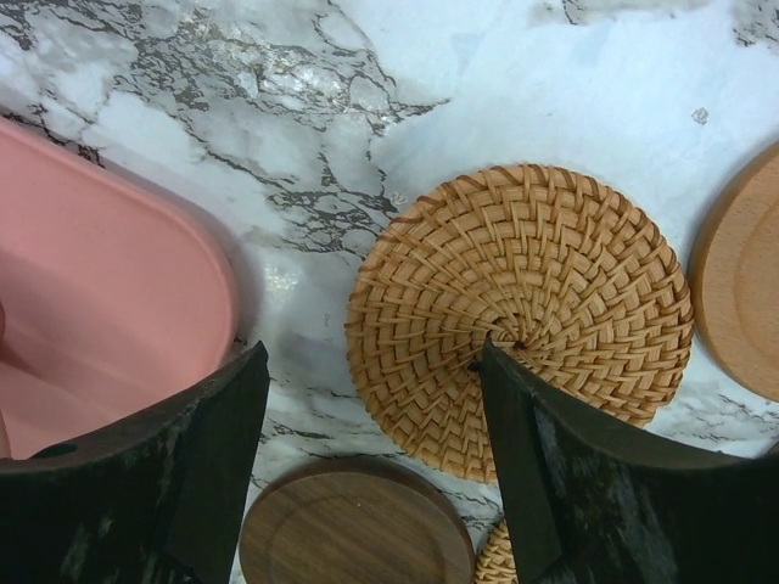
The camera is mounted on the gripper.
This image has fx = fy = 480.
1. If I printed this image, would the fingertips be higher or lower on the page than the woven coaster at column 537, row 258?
Lower.
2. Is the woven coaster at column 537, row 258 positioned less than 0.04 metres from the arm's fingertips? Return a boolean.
False
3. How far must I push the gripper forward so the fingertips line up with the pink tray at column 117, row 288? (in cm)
Approx. 2.3 centimetres.
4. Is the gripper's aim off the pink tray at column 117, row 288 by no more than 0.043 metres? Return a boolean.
False
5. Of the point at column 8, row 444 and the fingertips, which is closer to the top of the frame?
The fingertips.
